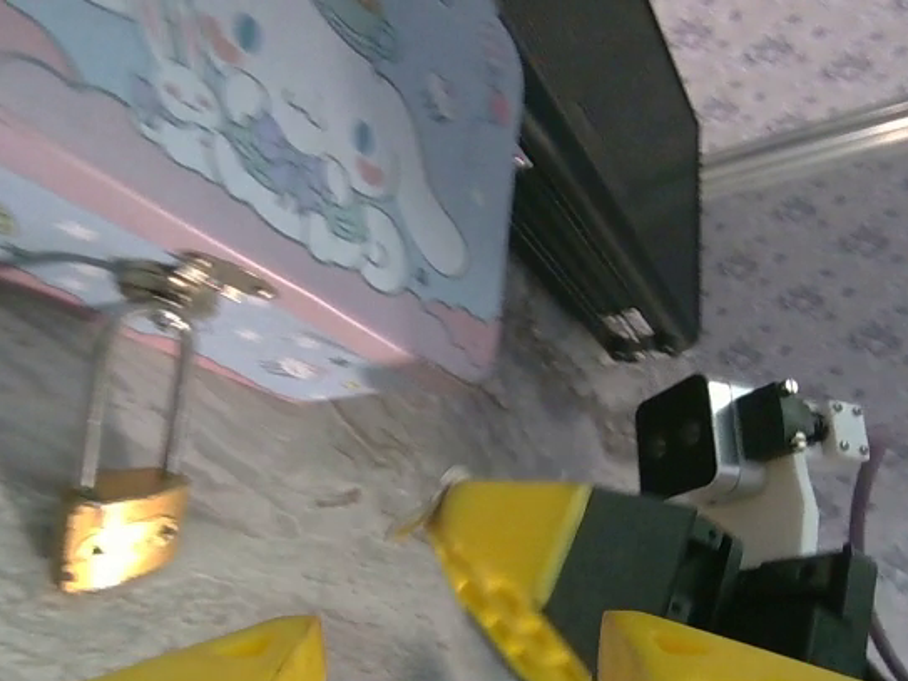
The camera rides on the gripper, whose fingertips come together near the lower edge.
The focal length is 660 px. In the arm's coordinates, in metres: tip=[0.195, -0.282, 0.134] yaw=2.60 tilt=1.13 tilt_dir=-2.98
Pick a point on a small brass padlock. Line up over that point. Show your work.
Small brass padlock: pixel (119, 532)
Spot straight below the gripper: (36, 595)
Gap right in the picture ≈ 0.008 m
Gap up in the picture ≈ 0.015 m
Picture right, in the arm's axes = (cos(yaw), sin(yaw)) = (cos(2.60), sin(2.60)) = (-0.857, 0.516)
Picture up, in the arm's axes = (-sin(yaw), cos(yaw)) = (-0.516, -0.857)
Move = gap right × picture right + gap up × picture up = 0.008 × (-0.857, 0.516) + 0.015 × (-0.516, -0.857) = (-0.015, -0.009) m
New position = tip + move = (0.195, -0.282) + (-0.015, -0.009) = (0.180, -0.291) m
Distance to move = √((-0.015)² + (-0.009)²) = 0.017 m
Lined up before moving (within 0.02 m)? 0.017 < 0.02, so yes
